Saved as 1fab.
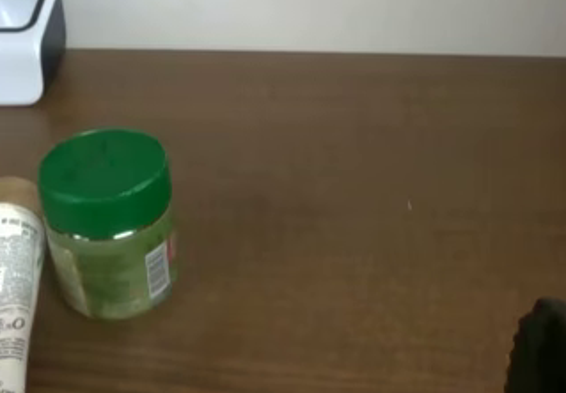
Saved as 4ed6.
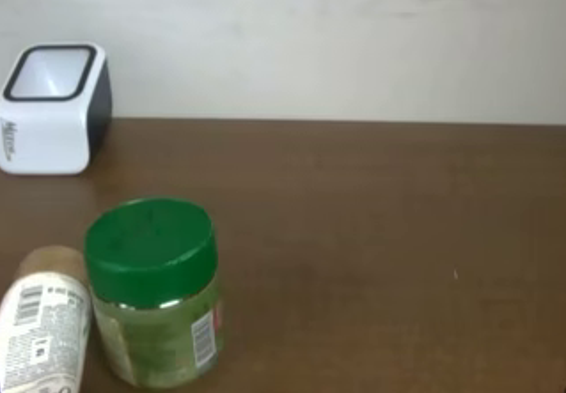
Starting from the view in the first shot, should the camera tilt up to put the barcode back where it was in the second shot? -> Yes
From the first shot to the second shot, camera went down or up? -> Up
